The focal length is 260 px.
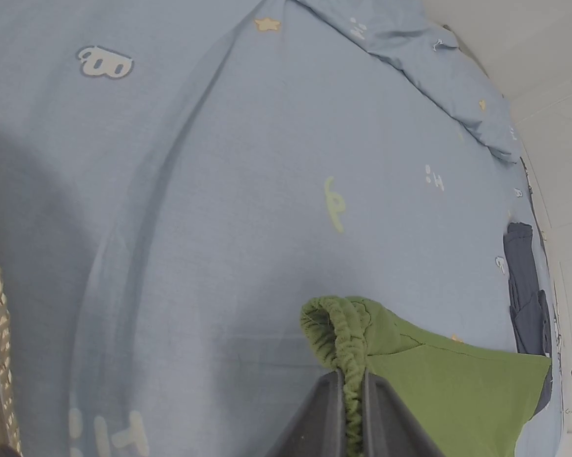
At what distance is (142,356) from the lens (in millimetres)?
129

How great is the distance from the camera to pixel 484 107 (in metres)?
0.463

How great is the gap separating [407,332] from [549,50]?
165.4 cm

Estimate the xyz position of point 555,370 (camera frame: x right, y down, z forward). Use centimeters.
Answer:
(75.1, 41.9, 40.2)

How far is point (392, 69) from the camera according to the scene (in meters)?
0.387

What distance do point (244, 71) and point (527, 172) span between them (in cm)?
113.2

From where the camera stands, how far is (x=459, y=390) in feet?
0.636

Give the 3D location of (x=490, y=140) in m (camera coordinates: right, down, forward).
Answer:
(0.510, -0.243, 0.503)

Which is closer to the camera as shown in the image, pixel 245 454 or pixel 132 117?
pixel 245 454

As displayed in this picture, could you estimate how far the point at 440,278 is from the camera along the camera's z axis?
26.1 centimetres

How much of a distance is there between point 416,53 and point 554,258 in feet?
2.750

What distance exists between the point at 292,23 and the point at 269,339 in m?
0.372

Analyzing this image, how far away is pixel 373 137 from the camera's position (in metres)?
0.286

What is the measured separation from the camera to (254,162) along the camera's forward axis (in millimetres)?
203

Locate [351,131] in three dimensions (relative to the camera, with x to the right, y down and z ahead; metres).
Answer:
(0.070, -0.109, 0.270)

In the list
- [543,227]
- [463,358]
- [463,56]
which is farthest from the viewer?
[543,227]

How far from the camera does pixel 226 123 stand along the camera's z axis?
0.202 metres

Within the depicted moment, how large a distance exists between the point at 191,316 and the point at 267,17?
0.338 m

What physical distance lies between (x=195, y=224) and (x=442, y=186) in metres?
0.340

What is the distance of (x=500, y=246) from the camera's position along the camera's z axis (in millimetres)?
384

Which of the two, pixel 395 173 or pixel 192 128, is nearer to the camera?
pixel 192 128

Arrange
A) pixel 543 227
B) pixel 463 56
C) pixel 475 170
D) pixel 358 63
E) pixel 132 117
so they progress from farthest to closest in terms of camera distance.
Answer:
1. pixel 543 227
2. pixel 463 56
3. pixel 475 170
4. pixel 358 63
5. pixel 132 117
